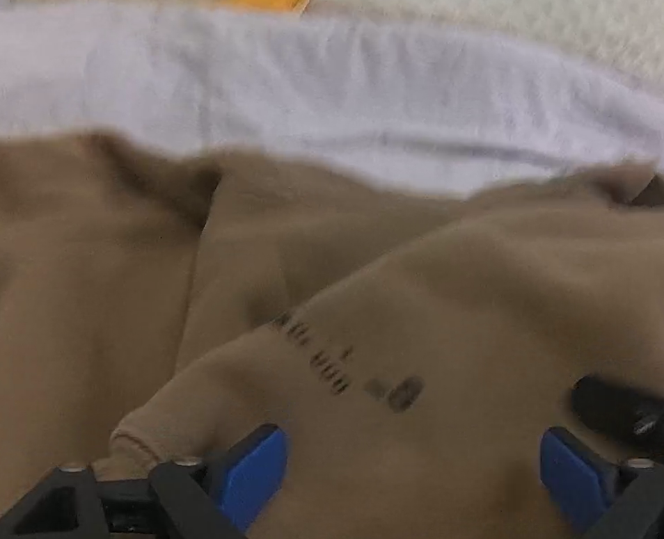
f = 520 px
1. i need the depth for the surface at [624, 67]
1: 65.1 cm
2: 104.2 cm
2: 104.2 cm
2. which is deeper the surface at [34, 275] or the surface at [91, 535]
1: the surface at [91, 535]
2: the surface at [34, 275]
2: the surface at [34, 275]
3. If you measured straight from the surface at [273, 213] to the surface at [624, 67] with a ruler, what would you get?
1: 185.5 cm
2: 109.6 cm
2: 109.6 cm
